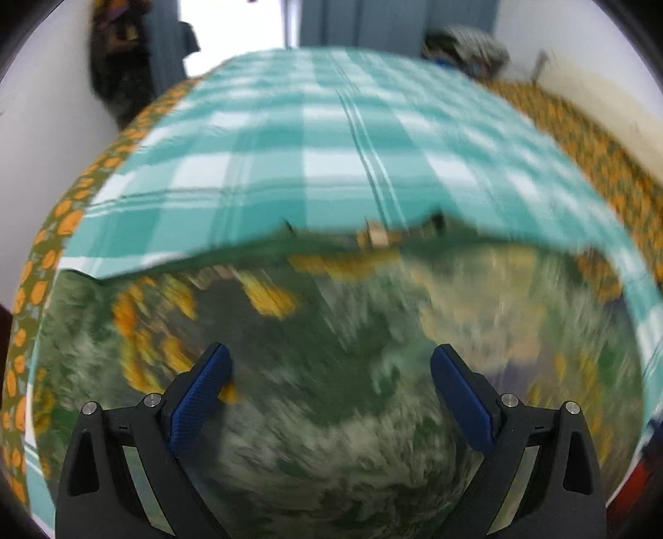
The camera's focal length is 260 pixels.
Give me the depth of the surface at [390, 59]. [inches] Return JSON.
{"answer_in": 36.4}
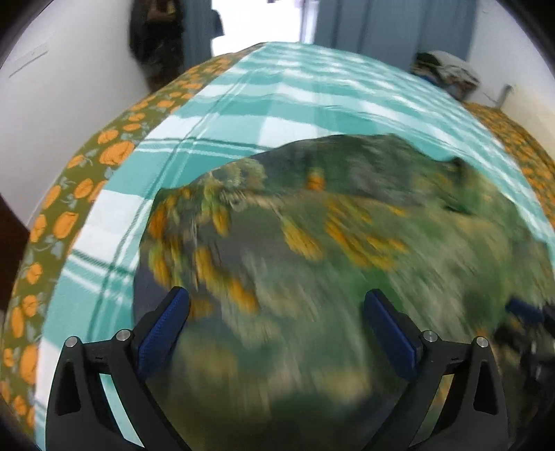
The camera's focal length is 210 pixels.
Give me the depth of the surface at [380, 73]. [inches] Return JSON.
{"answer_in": 27.9}
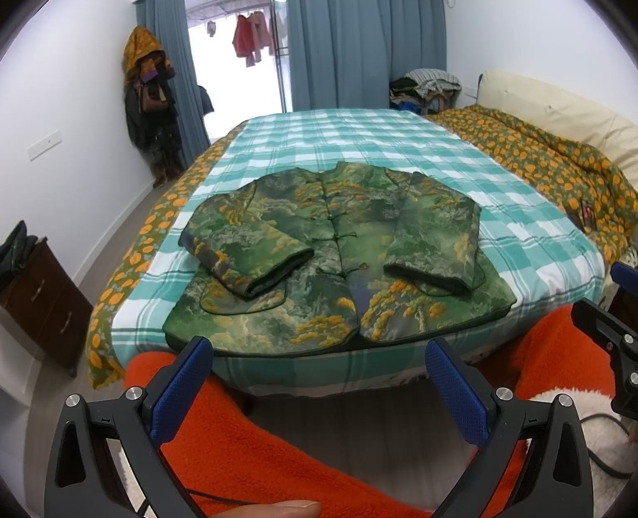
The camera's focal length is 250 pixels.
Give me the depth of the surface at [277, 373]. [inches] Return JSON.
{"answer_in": 13.1}
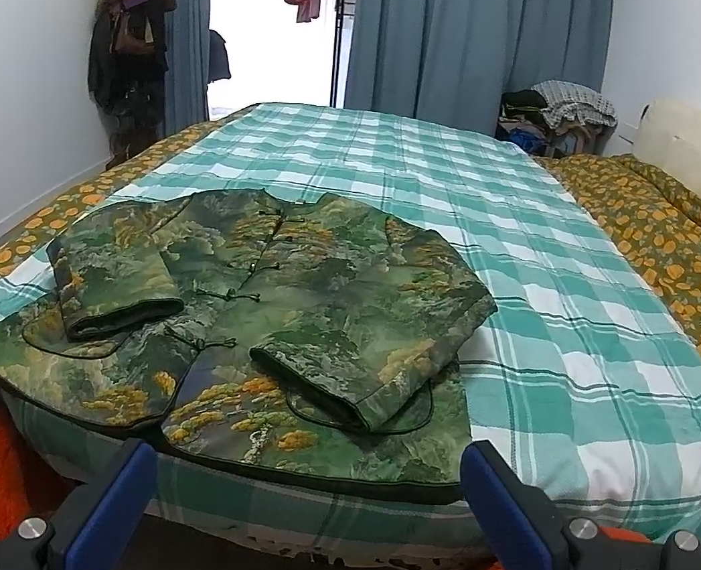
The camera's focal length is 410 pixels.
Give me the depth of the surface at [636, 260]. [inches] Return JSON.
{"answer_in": 34.8}
